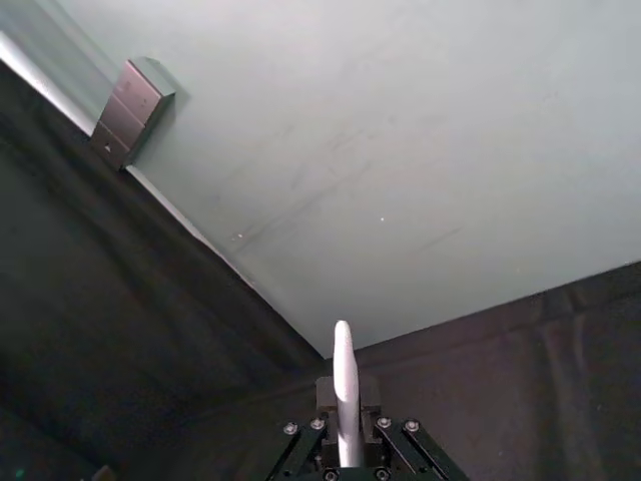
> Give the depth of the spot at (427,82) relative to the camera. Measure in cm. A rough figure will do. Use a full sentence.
Measured from the camera, the spot at (427,82) is 59 centimeters away.
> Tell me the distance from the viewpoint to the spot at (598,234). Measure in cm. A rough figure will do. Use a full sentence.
Seen from the camera, the spot at (598,234) lies at a depth of 62 centimeters.
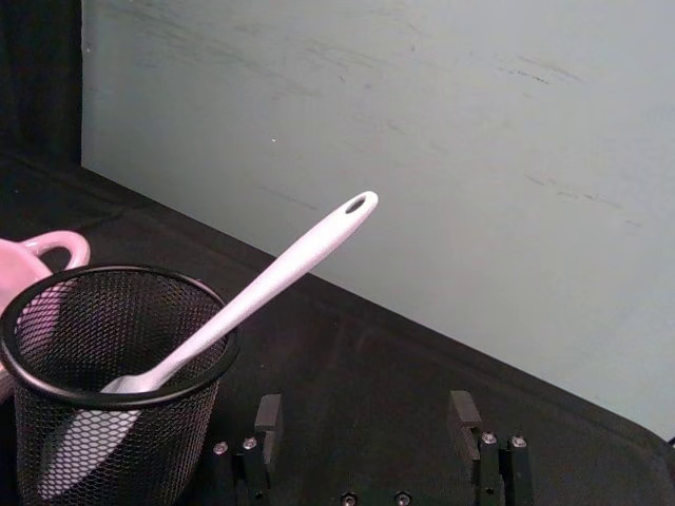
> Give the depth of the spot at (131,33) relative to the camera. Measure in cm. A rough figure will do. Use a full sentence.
Measured from the camera, the spot at (131,33) is 74 centimeters away.
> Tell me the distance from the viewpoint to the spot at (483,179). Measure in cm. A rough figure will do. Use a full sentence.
Seen from the camera, the spot at (483,179) lies at a depth of 65 centimeters.
